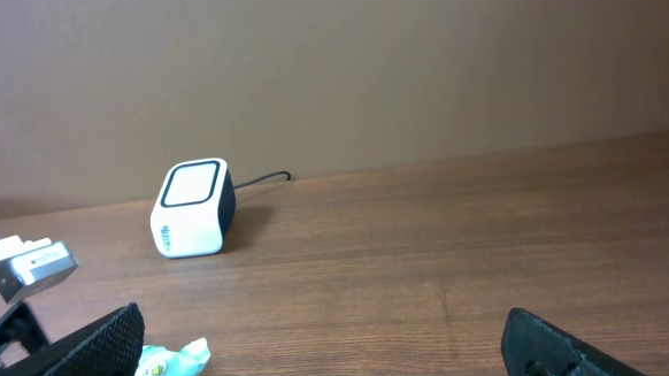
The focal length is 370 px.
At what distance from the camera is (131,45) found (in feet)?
1.809

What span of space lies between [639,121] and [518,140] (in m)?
0.178

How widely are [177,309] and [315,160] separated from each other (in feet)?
1.074

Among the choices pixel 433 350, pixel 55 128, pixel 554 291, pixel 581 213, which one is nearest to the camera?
pixel 433 350

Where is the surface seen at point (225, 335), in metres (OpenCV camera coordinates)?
(-0.101, 0.137, 0.343)

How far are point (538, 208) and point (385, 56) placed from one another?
293mm

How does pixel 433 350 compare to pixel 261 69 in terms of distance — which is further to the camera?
pixel 261 69

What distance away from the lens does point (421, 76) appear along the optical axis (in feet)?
1.844

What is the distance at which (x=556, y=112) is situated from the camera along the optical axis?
1.907 feet

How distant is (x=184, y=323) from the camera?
36.5 cm

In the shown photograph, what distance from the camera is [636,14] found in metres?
0.518

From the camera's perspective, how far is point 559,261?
0.367 meters

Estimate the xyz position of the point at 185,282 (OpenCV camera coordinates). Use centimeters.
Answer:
(-17.2, 10.9, 42.5)

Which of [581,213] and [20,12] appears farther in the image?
[20,12]

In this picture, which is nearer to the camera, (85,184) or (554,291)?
(554,291)

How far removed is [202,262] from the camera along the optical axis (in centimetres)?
45.6

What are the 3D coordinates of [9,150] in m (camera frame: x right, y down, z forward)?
(-0.573, -0.067, 0.634)

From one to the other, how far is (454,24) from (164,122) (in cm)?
47.2

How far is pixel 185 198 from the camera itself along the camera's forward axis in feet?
1.543

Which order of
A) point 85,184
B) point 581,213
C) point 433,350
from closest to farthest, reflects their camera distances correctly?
point 433,350
point 581,213
point 85,184

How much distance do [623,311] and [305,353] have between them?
262mm

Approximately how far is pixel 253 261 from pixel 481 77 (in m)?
0.421

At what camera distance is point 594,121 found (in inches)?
23.07
